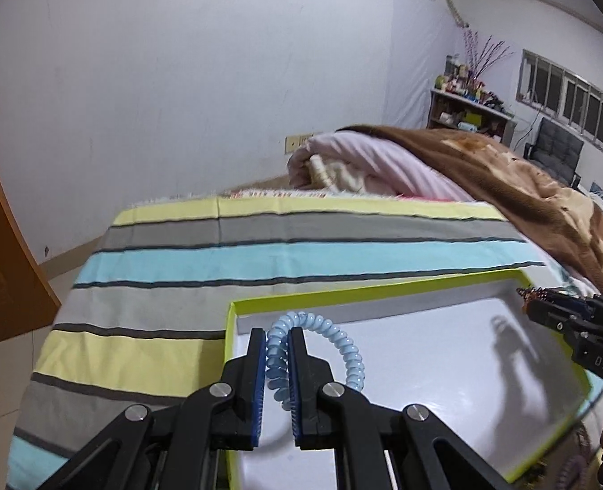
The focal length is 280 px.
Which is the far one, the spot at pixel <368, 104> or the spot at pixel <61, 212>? The spot at pixel <368, 104>.
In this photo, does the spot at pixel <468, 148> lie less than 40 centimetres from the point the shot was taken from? No.
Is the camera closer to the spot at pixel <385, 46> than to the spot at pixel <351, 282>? No.
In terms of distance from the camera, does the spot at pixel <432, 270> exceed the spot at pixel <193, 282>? Yes.
